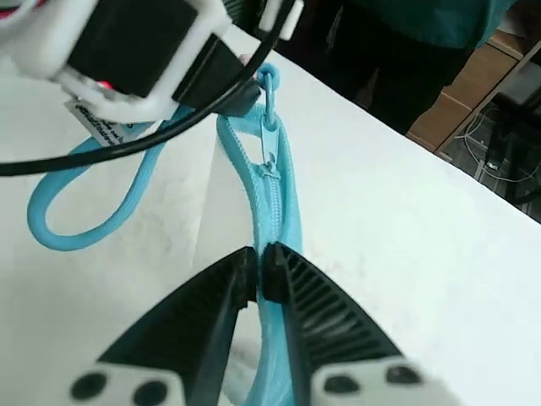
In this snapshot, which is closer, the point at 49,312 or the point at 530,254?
the point at 49,312

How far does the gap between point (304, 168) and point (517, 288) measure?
0.802 ft

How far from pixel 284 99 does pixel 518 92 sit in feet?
5.644

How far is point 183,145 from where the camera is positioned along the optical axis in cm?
35.9

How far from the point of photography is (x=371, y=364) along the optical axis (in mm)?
79

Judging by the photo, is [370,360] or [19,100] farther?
[19,100]

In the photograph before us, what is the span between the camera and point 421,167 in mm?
414

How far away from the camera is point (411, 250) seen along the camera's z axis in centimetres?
37.1

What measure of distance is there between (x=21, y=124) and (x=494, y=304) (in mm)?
463

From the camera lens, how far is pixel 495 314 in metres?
0.367

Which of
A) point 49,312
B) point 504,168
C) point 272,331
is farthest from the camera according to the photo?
point 504,168

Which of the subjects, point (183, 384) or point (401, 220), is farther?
point (401, 220)

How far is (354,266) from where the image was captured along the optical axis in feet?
1.149

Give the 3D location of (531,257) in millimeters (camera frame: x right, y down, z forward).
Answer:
(279, 63, 404)

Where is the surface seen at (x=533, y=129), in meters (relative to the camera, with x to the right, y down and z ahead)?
(1.190, -0.298, 1.706)

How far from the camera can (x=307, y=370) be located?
0.079m

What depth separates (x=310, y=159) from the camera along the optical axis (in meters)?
0.385

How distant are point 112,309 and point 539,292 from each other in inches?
15.97

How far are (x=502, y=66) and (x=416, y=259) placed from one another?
1.083m

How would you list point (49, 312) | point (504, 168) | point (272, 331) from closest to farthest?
point (272, 331)
point (49, 312)
point (504, 168)

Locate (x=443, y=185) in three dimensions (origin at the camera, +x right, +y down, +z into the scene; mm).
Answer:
(190, -12, 412)

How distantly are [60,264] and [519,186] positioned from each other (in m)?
1.727

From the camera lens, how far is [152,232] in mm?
318
